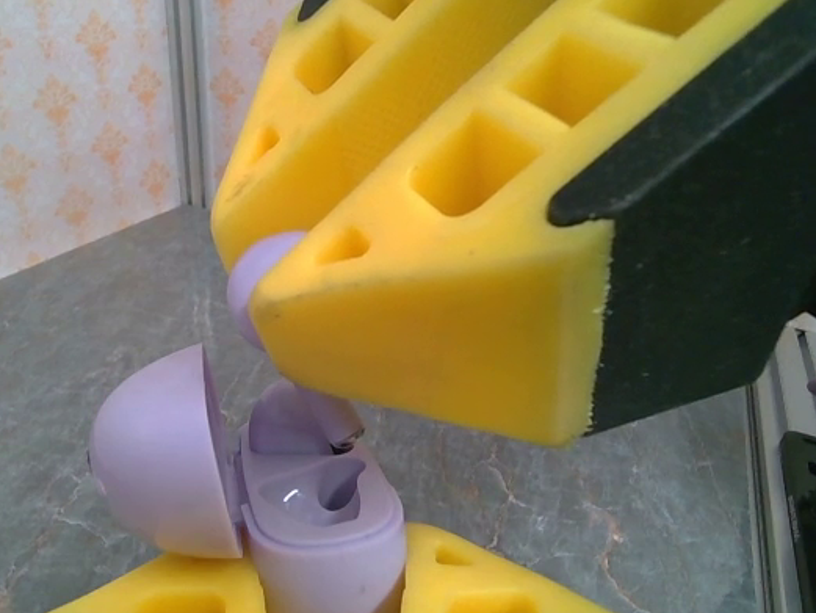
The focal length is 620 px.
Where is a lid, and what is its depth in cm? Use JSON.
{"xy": [163, 461], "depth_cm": 6.8}
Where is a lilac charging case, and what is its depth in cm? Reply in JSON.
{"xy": [317, 513], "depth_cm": 7.6}
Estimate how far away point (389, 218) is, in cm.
6.1
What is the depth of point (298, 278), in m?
0.065
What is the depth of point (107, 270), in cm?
68.5
